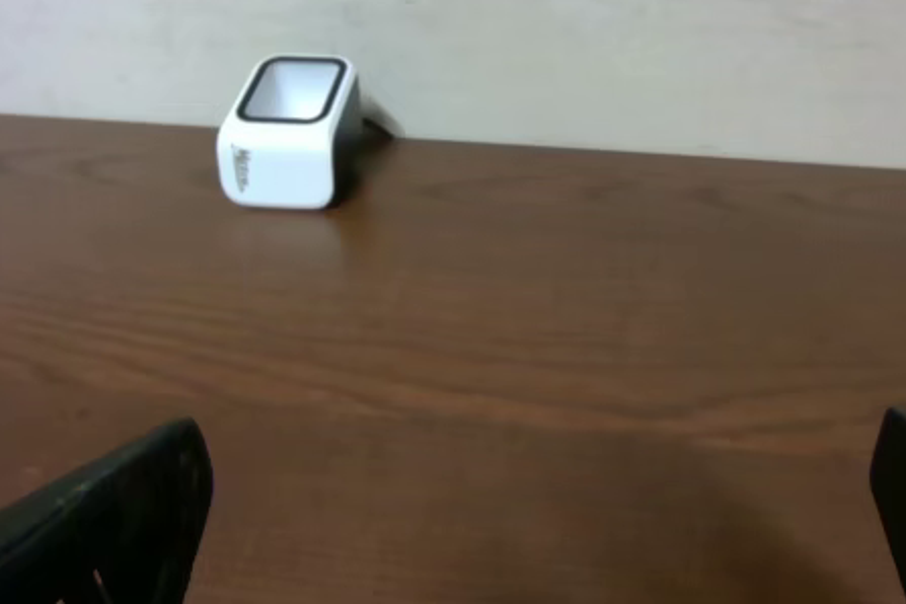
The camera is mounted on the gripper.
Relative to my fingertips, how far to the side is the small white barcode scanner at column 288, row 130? left by 17.7 centimetres
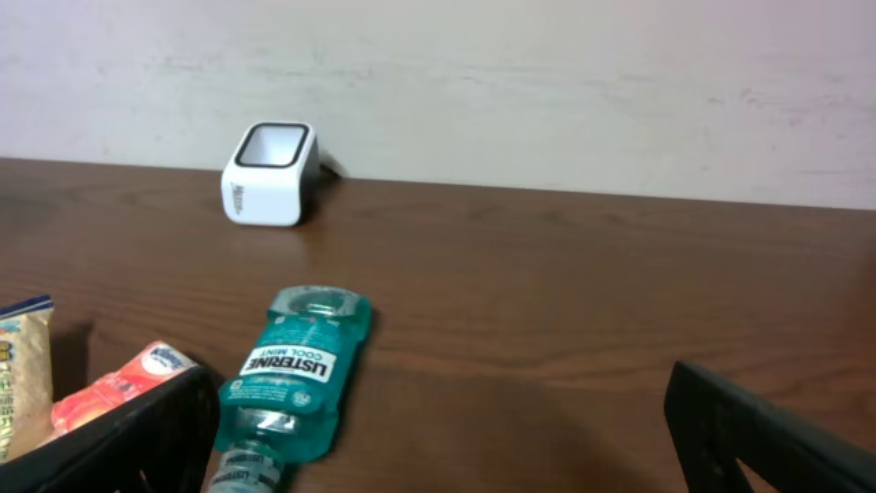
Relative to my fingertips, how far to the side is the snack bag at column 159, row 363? left by 17.5 centimetres
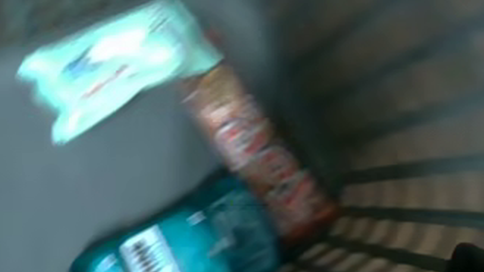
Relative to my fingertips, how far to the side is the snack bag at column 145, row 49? left by 5.0 centimetres
